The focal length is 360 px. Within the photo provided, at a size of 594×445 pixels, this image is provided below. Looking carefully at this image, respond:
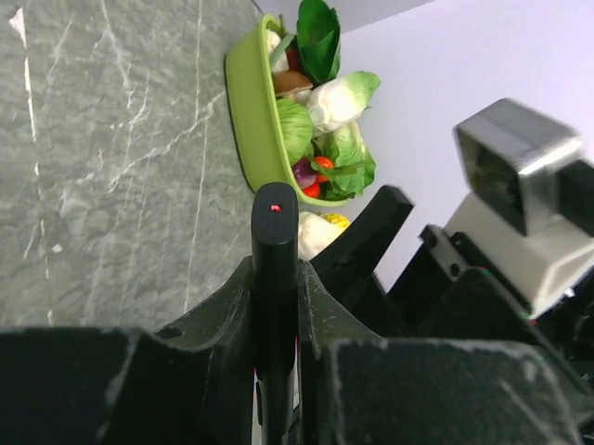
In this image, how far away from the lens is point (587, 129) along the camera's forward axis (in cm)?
65.5

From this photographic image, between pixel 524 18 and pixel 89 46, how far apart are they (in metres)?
0.77

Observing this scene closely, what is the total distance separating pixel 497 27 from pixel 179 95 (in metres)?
0.66

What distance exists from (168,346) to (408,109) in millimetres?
820

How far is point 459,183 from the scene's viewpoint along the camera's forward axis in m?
0.73

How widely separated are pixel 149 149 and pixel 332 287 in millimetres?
250

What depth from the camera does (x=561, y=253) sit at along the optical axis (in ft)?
0.43

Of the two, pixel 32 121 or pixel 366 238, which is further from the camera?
pixel 32 121

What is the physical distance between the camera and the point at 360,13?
2.550ft

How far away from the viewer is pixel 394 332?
0.18 meters

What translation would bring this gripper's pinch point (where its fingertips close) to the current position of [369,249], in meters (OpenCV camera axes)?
(0.045, -0.004, 0.042)

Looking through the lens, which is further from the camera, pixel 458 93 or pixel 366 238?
pixel 458 93

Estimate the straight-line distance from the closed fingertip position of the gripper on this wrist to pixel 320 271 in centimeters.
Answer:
4.6

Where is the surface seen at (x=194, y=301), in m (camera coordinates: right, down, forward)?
(-0.105, 0.080, 0.376)

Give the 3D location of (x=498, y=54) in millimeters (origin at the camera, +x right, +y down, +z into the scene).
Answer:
(403, -339, 713)

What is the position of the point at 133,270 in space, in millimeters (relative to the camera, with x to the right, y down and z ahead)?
(-140, 39, 311)

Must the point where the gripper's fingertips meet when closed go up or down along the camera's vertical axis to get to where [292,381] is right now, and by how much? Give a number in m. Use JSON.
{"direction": "down", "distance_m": 0.042}

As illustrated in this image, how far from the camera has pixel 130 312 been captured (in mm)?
300

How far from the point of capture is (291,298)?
11.2cm

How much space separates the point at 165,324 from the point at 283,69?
41.5 centimetres

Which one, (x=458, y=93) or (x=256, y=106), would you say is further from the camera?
(x=458, y=93)

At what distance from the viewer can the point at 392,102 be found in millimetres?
788

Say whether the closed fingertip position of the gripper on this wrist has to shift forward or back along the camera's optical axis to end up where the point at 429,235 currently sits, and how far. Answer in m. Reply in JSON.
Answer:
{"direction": "forward", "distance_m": 0.034}

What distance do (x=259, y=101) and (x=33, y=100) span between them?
10.67 inches

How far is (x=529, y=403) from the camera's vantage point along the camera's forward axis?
0.100ft

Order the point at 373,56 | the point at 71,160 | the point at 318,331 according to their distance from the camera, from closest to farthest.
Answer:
the point at 318,331, the point at 71,160, the point at 373,56

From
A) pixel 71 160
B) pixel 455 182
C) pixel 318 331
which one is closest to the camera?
pixel 318 331
